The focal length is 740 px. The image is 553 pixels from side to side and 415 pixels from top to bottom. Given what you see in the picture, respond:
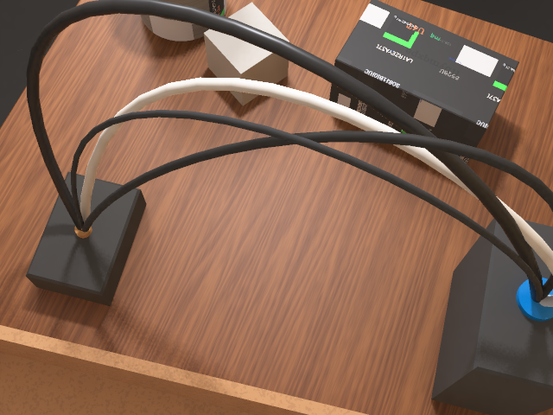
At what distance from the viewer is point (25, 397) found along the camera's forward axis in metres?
0.56

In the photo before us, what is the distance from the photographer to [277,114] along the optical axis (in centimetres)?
65.9

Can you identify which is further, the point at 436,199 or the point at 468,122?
the point at 468,122

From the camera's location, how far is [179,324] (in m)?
0.58

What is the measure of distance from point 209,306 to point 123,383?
0.290 feet

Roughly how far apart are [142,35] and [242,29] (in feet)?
1.19

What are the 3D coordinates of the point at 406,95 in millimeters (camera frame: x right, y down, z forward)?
(103, -89, 584)

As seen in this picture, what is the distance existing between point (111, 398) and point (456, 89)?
35.7 centimetres

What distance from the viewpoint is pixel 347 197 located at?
0.63 m

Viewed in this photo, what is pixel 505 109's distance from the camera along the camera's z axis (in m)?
0.66

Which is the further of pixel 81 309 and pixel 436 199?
pixel 81 309

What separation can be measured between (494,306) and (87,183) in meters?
0.29

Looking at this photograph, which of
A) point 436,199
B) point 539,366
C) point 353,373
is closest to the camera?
point 436,199

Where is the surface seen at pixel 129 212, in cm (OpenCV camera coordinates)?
(-11.6, 0.4, 58.4)

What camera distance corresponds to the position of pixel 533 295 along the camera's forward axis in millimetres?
449

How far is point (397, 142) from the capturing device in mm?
343

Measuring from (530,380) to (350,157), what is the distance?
22.0 cm

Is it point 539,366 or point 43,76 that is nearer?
point 539,366

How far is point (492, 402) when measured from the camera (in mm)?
517

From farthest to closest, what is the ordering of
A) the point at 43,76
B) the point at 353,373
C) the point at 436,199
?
the point at 43,76 → the point at 353,373 → the point at 436,199

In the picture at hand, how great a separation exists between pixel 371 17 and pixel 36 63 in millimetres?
282

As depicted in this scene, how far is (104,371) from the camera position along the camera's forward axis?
1.734ft

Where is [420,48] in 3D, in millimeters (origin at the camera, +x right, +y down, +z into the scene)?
(116, -128, 595)
